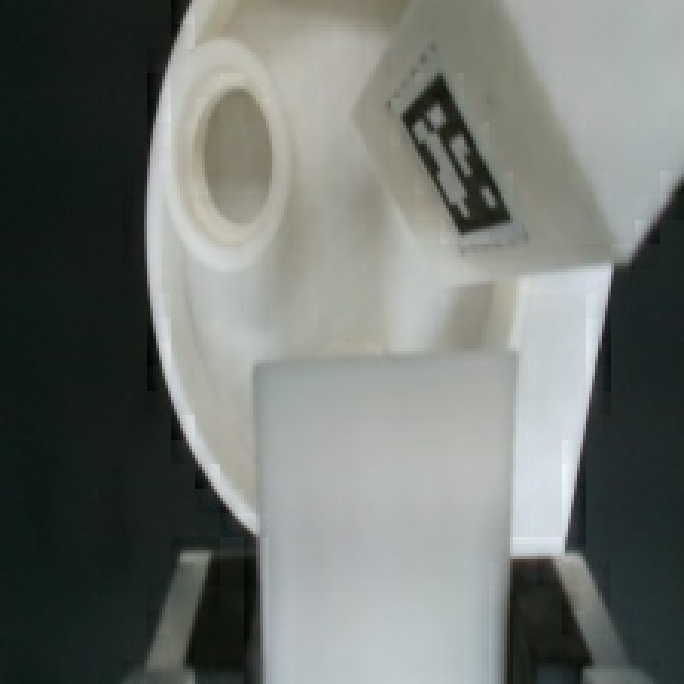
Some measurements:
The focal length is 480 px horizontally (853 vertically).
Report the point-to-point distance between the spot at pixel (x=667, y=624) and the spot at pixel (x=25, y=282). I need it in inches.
~9.0 inches.
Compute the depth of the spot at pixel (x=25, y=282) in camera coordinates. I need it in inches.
~6.1 inches.
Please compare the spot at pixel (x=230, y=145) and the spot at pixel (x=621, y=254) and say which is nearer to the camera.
The spot at pixel (x=621, y=254).
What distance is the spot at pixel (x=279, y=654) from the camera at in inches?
~2.9 inches.
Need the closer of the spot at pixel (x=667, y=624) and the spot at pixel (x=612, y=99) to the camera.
The spot at pixel (x=612, y=99).
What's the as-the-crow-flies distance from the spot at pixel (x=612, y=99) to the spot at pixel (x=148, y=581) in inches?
~6.3 inches.
